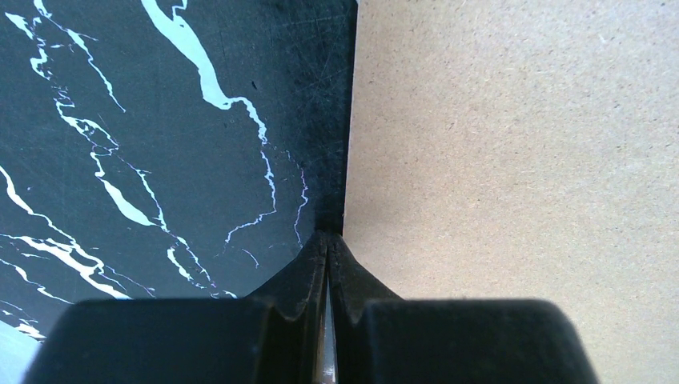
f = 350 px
- Roughly how much farther back than point (367, 122) is point (257, 207)?
- Estimated 30 millimeters.
- Guess how far point (431, 165) is from the lens.
- 116 millimeters from the camera.
- In this image, which is closer: point (118, 162) or point (276, 22)?
- point (276, 22)
- Please tell me the depth of point (649, 210) as seen from the camera.
- Looks like 122 millimeters.
- Depth reading at point (161, 77)?
- Roughly 100 millimeters.
- Kindly provide the distance between point (118, 162) and point (161, 77).
- Around 42 millimeters, point to point.
